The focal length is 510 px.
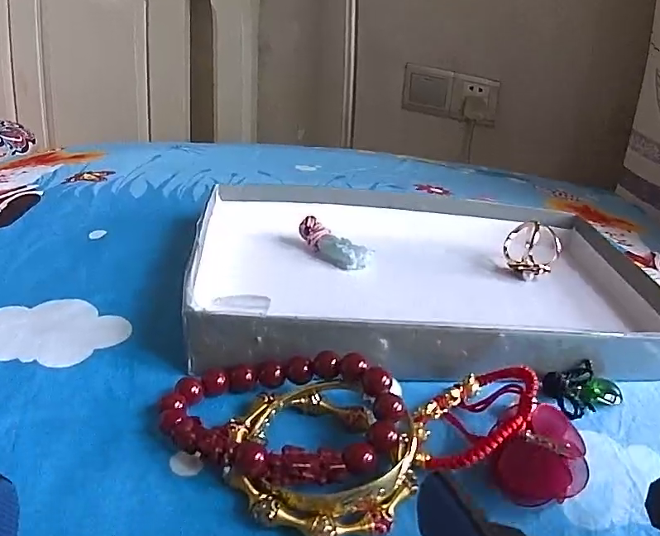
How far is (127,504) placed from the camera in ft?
0.48

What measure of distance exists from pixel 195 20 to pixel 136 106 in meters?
0.20

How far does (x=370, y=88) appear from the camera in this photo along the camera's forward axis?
35.08 inches

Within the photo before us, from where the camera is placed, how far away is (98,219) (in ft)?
1.17

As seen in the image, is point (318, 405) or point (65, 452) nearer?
point (65, 452)

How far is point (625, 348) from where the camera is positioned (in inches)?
9.12

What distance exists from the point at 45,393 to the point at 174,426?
6.7 cm

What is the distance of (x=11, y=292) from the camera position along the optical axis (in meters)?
0.25

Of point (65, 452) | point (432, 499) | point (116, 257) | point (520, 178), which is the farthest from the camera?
point (520, 178)

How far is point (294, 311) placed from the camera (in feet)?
0.86

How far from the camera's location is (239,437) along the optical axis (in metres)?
0.17

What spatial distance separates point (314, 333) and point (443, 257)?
164mm

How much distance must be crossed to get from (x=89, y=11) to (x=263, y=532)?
0.98 m

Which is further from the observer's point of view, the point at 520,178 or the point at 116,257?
the point at 520,178

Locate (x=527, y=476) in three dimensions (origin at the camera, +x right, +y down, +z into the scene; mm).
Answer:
(73, 69, 161)

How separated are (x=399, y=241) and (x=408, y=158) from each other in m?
0.28

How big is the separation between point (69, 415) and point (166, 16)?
33.09 inches

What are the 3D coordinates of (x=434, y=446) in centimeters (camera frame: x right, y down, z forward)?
(4.4, 6.9, 19.1)

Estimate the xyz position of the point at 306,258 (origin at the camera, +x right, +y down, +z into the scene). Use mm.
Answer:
(-14, -6, 316)

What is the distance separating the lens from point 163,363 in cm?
21.6

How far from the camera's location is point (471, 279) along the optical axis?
31.9 cm

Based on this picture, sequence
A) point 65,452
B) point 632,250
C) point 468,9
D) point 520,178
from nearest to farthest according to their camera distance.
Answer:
point 65,452 → point 632,250 → point 520,178 → point 468,9

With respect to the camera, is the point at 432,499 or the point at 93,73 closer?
the point at 432,499
